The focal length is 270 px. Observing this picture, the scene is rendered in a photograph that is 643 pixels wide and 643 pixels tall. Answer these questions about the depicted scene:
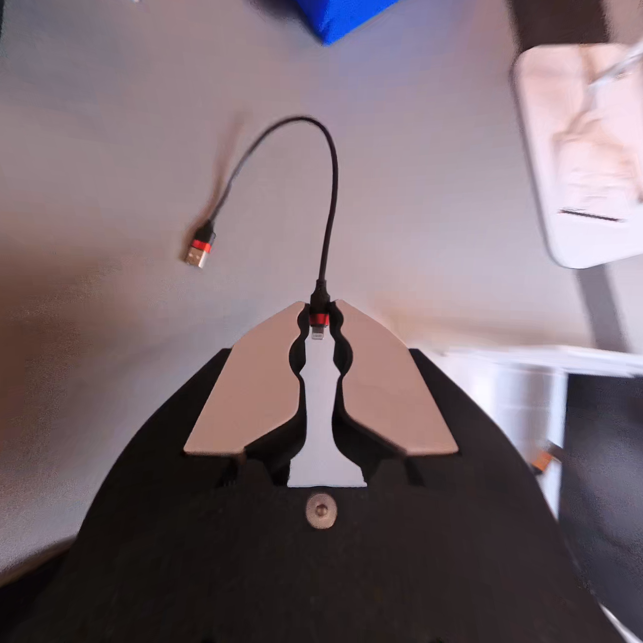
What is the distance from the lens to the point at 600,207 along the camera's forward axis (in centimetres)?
28.2

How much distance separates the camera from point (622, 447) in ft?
0.721

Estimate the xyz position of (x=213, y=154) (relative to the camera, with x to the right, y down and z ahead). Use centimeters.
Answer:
(-8.3, -12.9, 20.8)

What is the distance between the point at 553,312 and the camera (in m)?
0.275

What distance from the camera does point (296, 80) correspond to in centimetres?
22.3

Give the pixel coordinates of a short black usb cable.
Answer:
(334,190)

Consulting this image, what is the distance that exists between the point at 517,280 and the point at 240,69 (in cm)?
30.7

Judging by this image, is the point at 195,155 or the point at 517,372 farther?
the point at 517,372

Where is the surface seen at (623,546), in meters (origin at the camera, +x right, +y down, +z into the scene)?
(0.235, 0.175, 0.210)

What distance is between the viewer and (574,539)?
242 mm

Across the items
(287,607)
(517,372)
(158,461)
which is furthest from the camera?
(517,372)

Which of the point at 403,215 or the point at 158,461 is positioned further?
the point at 403,215

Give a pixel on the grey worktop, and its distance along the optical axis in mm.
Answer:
(435, 208), 249 mm

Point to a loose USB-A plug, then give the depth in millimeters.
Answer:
[198,248], 200 millimeters

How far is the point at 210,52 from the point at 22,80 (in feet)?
0.418

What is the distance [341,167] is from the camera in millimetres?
230

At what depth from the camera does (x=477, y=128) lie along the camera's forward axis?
0.851ft

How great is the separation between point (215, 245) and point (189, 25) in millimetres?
169

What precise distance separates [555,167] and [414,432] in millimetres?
347

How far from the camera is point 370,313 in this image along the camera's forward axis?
234 mm
